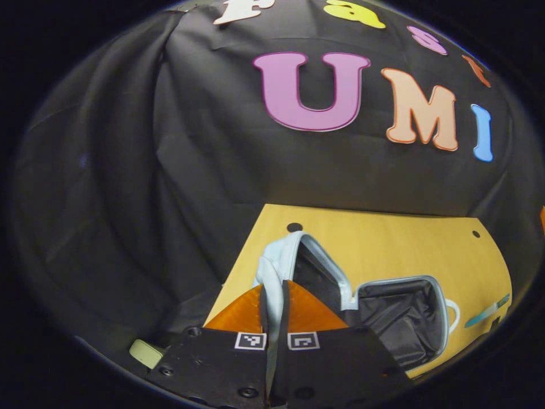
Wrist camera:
what's the real distance the suitcase seen at (409, 318) to the surface at (325, 163)
[millimetres] 575 mm.
depth from camera for the suitcase seen at (409, 318)
[millimetres] 248 mm.
Can you measure the surface at (295, 139) to the surface at (228, 201)? [millimetres] 399 mm.
From where this photo was taken, how far away is the surface at (228, 201)? [millimetres] 749 mm.
Estimate the distance between the camera and the surface at (346, 103). [millimetres] 413 mm.
